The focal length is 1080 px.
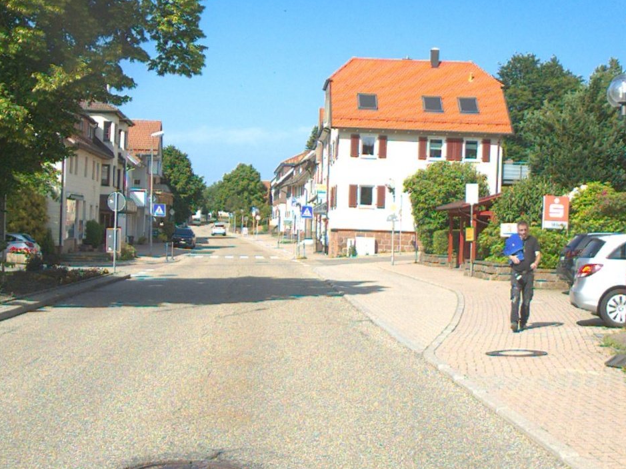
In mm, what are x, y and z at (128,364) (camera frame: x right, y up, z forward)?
(-2242, -1513, 13012)

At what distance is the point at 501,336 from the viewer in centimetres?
1732

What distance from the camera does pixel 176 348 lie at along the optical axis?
14815 millimetres

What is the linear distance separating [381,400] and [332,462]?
288 cm

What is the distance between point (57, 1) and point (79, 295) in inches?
276

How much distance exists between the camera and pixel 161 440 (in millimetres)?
8234

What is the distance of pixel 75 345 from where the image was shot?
15.3 metres

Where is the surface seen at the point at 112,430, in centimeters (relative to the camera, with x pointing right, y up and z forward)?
(-160, -149, 855)

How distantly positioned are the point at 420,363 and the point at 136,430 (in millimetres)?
5550

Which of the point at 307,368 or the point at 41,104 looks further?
the point at 41,104

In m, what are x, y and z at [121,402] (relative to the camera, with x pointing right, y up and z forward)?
(-1.80, -1.50, 10.03)

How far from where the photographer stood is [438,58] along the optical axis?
6910cm

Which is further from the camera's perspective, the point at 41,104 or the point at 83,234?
the point at 83,234

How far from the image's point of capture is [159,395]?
34.5 feet

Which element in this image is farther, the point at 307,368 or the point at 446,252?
the point at 446,252

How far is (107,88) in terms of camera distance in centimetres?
2050

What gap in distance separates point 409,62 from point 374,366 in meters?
63.0

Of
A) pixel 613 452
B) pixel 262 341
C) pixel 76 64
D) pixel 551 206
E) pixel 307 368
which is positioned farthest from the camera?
pixel 551 206

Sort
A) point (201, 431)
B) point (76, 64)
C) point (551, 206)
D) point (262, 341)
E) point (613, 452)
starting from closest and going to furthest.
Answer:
point (613, 452)
point (201, 431)
point (262, 341)
point (76, 64)
point (551, 206)

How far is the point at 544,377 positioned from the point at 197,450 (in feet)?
18.1

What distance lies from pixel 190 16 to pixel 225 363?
382 inches

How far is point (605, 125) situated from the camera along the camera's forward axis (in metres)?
39.2

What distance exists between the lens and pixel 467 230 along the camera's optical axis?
46.1 m
